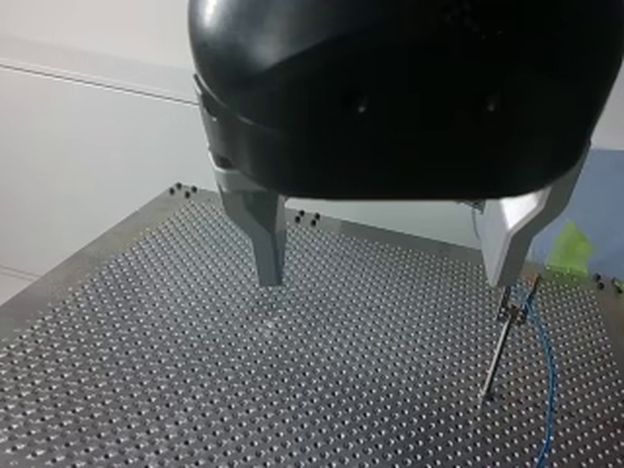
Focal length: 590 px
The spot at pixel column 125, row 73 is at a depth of 1.69 m.
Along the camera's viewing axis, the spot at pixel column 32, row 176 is 1.80 m out.
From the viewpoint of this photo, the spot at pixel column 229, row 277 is 0.87 m away.
